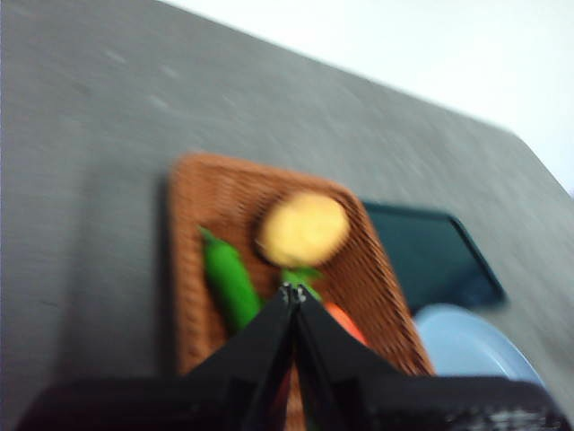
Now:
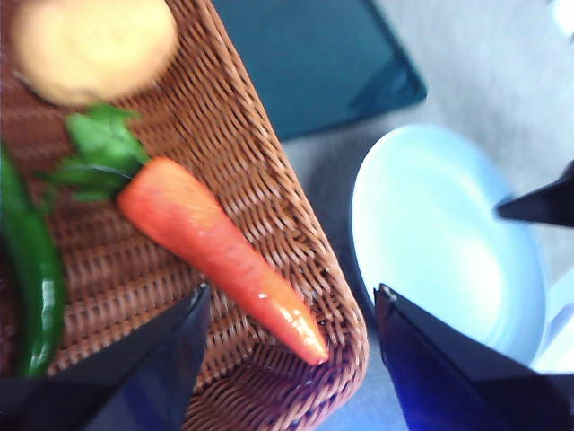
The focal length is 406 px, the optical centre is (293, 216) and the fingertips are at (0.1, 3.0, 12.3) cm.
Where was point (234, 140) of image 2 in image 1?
[376, 306]
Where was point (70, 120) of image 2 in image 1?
[280, 272]
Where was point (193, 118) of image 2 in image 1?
[346, 289]
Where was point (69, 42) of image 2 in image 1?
[295, 227]
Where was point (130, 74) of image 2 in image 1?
[321, 252]
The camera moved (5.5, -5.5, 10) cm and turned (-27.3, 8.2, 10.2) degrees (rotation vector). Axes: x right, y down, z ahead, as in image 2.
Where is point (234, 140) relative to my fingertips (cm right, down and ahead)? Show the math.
In image 1: (376, 306)
Lens distortion: small
With the camera's turn undone = (376, 306) rotated by (27.3, -8.2, -10.2) degrees = (314, 98)
Disparity in x = 314 - 234 = 80 px
Pixels from centre = 314 - 293 = 21 px
Depth = (focal length * move right - pixels from centre * move ahead) / disparity = (406 * 5.5 - 21 * 10) / 80 = (2233 - 210) / 80 = 2023 / 80 = 25.3 cm
Right of the camera = (x - centre x) * depth / focal length = (234 - 293) * 25.3 / 406 = -3.7 cm
Down from the camera = (y - centre y) * depth / focal length = (140 - 216) * 25.3 / 406 = -4.7 cm
Offset = (right, down, depth) - fingertips = (-3.7, -4.7, 25.3) - (0.1, 3.0, 12.3) = (-3.8, -7.7, 13.0) cm
Between the fingers? no
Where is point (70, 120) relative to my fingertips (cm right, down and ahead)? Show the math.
In image 1: (280, 272)
Lens distortion: small
With the camera's turn undone = (280, 272) rotated by (27.3, -8.2, -10.2) degrees = (211, 80)
Disparity in x = 211 - 70 = 141 px
Pixels from centre = 211 - 293 = -82 px
Depth = (focal length * move right - pixels from centre * move ahead) / disparity = (406 * 5.5 - (-82) * 10) / 141 = (2233 - (-820)) / 141 = 3053 / 141 = 21.7 cm
Right of the camera = (x - centre x) * depth / focal length = (70 - 293) * 21.7 / 406 = -11.9 cm
Down from the camera = (y - centre y) * depth / focal length = (120 - 216) * 21.7 / 406 = -5.1 cm
Offset = (right, down, depth) - fingertips = (-11.9, -5.1, 21.7) - (0.1, 3.0, 12.3) = (-12.0, -8.1, 9.4) cm
Between the fingers? no
